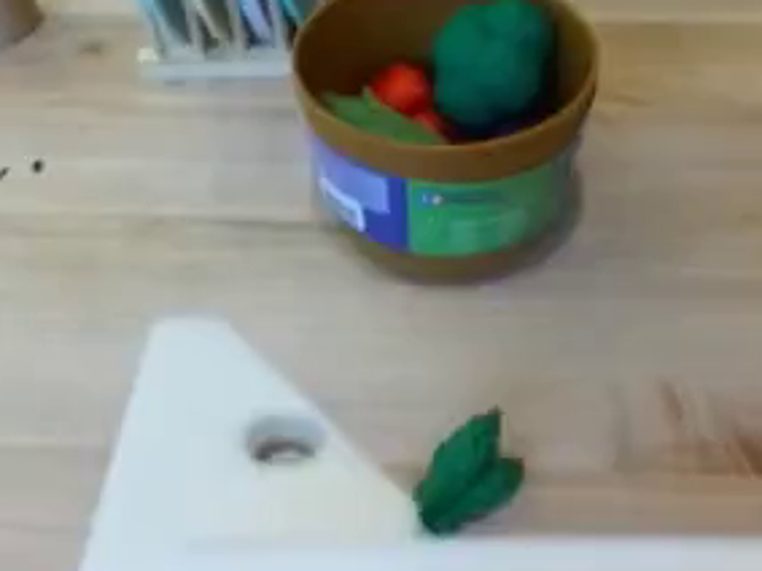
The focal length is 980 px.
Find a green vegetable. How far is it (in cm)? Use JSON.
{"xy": [467, 472], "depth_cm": 37.5}
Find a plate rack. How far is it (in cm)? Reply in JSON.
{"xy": [216, 63], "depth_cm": 59.0}
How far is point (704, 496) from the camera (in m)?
0.391
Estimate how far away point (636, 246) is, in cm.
48.6
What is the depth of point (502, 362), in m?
0.440
